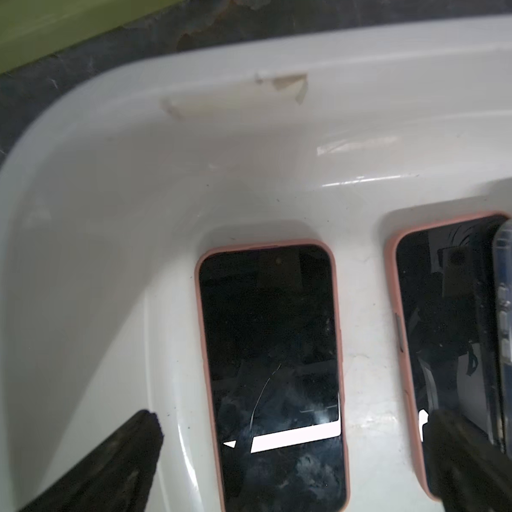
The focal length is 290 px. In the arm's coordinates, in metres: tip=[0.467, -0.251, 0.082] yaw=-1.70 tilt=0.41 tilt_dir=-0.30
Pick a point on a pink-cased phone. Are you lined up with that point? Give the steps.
Pink-cased phone: pixel (270, 368)
Going straight down, the gripper lands at: (284, 351)
Gap right in the image ≈ -0.007 m
Gap up in the image ≈ -0.009 m
Image right, in the arm's axes = (cos(yaw), sin(yaw)) = (cos(-1.70), sin(-1.70)) = (-0.129, -0.992)
Image up, in the arm's axes = (-sin(yaw), cos(yaw)) = (0.992, -0.129)
Move = gap right × image right + gap up × image up = -0.007 × (-0.129, -0.992) + (-0.009) × (0.992, -0.129) = (-0.008, 0.008) m
Target = tip + move = (0.467, -0.251) + (-0.008, 0.008) = (0.459, -0.243) m
Length of the move = √((-0.008)² + 0.008²) = 0.011 m
Lined up (within 0.02 m)? 0.011 < 0.02, so yes
